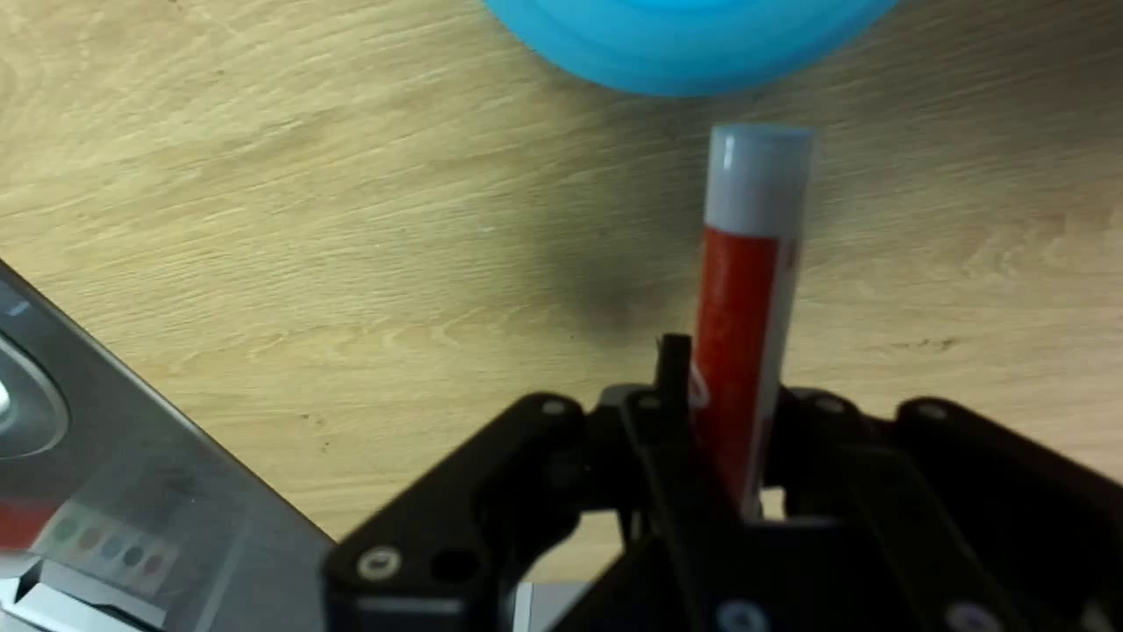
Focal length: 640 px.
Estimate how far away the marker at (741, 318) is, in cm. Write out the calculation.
Actual size ≈ 1.7 cm
Opposite edges: (697, 313), (788, 324)
Size in the image = sqrt((788 - 697)^2 + (324 - 313)^2) = 92 px
Distance from the camera = focal length * actual size / size in the image = 640 * 1.7 / 92 = 11.8 cm
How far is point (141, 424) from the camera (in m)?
0.382
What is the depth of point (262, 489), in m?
0.433
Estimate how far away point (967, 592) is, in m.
0.074
